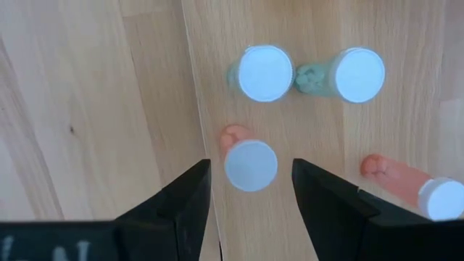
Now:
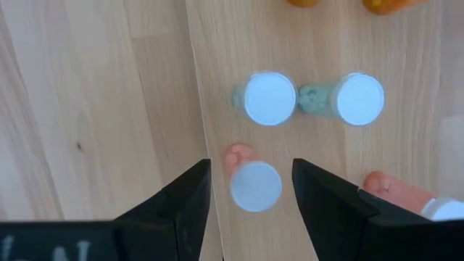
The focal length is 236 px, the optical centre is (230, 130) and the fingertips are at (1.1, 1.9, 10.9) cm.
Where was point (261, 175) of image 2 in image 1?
[257, 154]
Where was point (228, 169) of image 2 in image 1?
[223, 150]
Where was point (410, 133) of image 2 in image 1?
[410, 114]
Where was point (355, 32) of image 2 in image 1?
[356, 8]
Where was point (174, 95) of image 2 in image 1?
[168, 77]
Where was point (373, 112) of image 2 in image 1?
[373, 89]
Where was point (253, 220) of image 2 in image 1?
[249, 199]
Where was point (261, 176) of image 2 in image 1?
[257, 156]
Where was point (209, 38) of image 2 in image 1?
[202, 13]
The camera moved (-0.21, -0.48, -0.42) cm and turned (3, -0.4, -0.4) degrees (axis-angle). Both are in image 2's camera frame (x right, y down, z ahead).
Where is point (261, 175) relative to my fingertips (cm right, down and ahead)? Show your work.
Same point in image 1: (257, 154)
Lens distortion: small
Corrected for the turn = (257, 154) rotated by (-3, 0.4, 0.4) degrees = (259, 167)
Parallax in y = 167 - 175 = -8 px, too small to triangulate
Estimated depth ≈ 11.7 cm
Right of the camera = (x - centre x) · depth / focal length = (261 - 230) · 11.7 / 236 = 1.5 cm
Down from the camera = (y - centre y) · depth / focal length = (175 - 130) · 11.7 / 236 = 2.2 cm
From the fingertips = (right, down, depth) - fingertips = (1.5, 2.2, 11.7) - (1.1, 1.9, 10.9) = (0.4, 0.3, 0.8) cm
Between the fingers? maybe
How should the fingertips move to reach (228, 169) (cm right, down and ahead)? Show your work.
Same point in image 1: (223, 150)
Lens distortion: small
Corrected for the turn = (223, 150) rotated by (-3, 0.4, 0.4) degrees = (224, 162)
Parallax in y = 162 - 169 = -7 px, too small to triangulate
Estimated depth ≈ 17.9 cm
Right of the camera = (x - centre x) · depth / focal length = (228 - 230) · 17.9 / 236 = -0.2 cm
Down from the camera = (y - centre y) · depth / focal length = (169 - 130) · 17.9 / 236 = 3.0 cm
From the fingertips = (right, down, depth) - fingertips = (-0.2, 3.0, 17.9) - (1.1, 1.9, 10.9) = (-1.3, 1.1, 7.0) cm
Between the fingers? no
